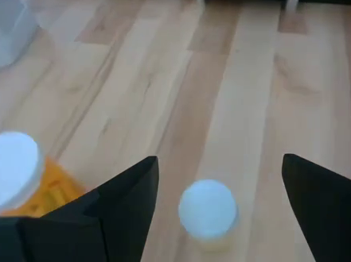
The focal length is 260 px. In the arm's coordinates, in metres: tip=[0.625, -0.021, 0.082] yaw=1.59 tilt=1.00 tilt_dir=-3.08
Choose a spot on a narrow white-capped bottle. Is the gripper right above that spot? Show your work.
Narrow white-capped bottle: at (208, 208)
Going straight down, the gripper lands at: (218, 182)
Offset right in the image ≈ -0.005 m
Offset up in the image ≈ -0.012 m
Image right, in the arm's axes = (cos(yaw), sin(yaw)) = (cos(1.59), sin(1.59)) = (-0.019, 1.000)
Image up, in the arm's axes = (-sin(yaw), cos(yaw)) = (-1.000, -0.019)
Move = offset right · image right + offset up · image up = -0.005 · (-0.019, 1.000) + (-0.012) · (-1.000, -0.019) = (0.012, -0.005) m
New position = tip + move = (0.625, -0.021) + (0.012, -0.005) = (0.637, -0.026) m
Length of the move = √(0.012² + (-0.005)²) = 0.013 m
Lined up (within 0.02 m)? 0.013 < 0.02, so yes
